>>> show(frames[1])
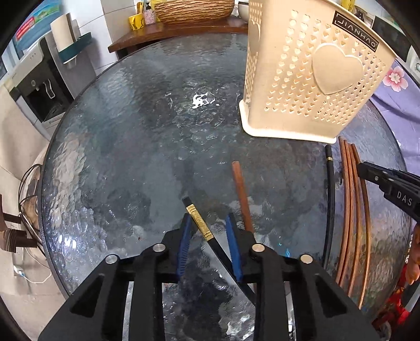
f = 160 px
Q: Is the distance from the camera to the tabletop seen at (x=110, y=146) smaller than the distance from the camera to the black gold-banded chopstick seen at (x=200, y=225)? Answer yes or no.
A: no
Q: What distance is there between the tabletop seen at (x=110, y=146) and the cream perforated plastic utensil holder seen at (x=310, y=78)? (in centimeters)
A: 22.0
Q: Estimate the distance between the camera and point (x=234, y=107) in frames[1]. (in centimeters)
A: 19.0
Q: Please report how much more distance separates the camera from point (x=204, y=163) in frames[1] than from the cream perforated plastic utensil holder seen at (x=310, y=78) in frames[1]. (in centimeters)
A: 6.3
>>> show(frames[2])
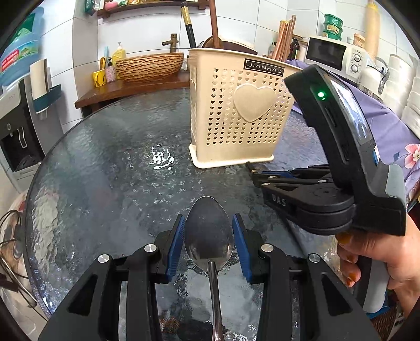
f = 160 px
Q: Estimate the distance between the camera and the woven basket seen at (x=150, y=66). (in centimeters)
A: 57.9
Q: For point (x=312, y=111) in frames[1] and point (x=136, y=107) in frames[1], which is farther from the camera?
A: point (x=136, y=107) in frames[1]
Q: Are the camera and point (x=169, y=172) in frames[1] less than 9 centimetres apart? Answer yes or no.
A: no
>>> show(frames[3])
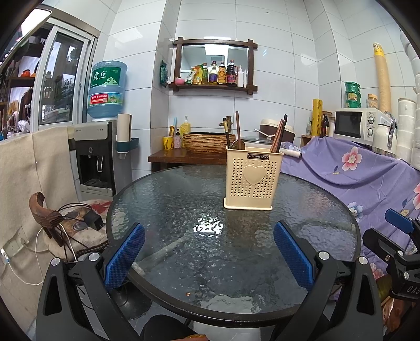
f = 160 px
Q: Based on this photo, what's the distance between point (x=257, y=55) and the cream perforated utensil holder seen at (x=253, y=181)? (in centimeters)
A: 142.0
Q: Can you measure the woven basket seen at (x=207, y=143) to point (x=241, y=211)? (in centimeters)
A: 68.2
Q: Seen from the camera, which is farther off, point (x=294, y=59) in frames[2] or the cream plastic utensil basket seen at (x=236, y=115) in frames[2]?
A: point (x=294, y=59) in frames[2]
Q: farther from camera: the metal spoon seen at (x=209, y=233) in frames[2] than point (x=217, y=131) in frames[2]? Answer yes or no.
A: no
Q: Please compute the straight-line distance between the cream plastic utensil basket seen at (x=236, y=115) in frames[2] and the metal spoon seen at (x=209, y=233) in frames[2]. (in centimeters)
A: 13.6
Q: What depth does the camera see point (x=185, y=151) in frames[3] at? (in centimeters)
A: 119.3
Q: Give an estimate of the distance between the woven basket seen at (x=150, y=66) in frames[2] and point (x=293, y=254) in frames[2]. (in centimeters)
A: 82.3
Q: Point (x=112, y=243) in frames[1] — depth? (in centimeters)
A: 12.1
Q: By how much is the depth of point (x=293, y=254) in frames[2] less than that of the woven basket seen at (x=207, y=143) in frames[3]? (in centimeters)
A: 87.1
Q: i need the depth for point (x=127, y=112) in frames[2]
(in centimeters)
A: 36.8
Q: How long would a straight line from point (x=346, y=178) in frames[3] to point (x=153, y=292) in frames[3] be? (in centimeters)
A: 99.8
